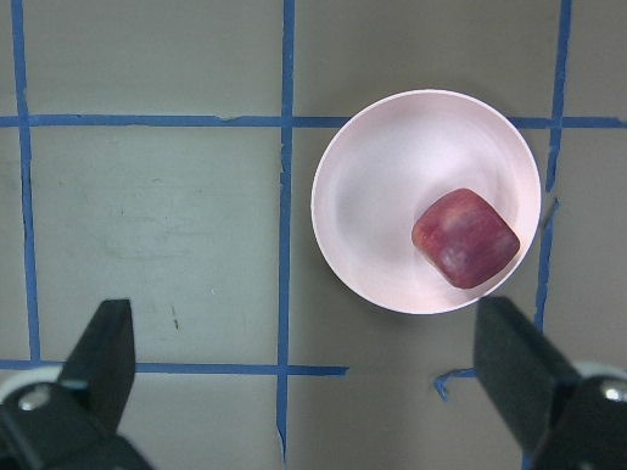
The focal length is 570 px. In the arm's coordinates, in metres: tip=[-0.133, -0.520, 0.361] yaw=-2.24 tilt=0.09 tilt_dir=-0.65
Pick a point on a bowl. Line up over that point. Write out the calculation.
Bowl: pixel (418, 146)
Going straight down, the gripper lands at: (285, 172)
Gap right in the picture ≈ 0.118 m
Gap up in the picture ≈ 0.021 m
Picture right, in the arm's axes = (cos(yaw), sin(yaw)) = (cos(-2.24), sin(-2.24)) = (-0.620, -0.784)
Picture up, in the arm's axes = (-sin(yaw), cos(yaw)) = (0.784, -0.620)
Move = gap right * picture right + gap up * picture up = 0.118 * (-0.620, -0.784) + 0.021 * (0.784, -0.620) = (-0.057, -0.106) m
Goal = tip + move = (-0.133, -0.520) + (-0.057, -0.106) = (-0.190, -0.626) m
Distance to move = sqrt((-0.057)^2 + (-0.106)^2) = 0.120 m
Lined up before the move (within 0.02 m)? 0.120 >= 0.02, so no
